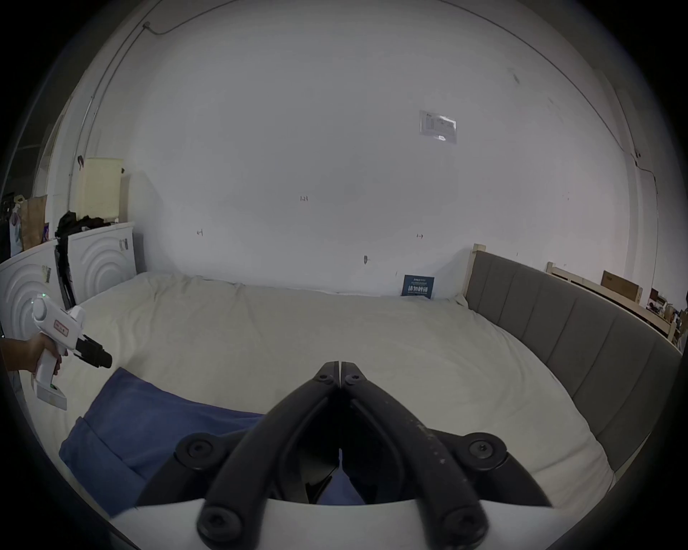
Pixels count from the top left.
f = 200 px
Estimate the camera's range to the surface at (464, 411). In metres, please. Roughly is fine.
The depth is 0.33 metres.
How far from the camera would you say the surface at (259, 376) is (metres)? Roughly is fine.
Estimated at 0.42 metres.
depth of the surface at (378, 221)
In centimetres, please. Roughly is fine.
The camera is 98 centimetres from the surface at (378, 221).
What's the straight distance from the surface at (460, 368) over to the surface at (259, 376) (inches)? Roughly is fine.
About 21 inches.
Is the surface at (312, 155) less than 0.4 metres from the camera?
no
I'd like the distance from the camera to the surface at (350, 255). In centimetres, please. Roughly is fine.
The depth is 103 centimetres.
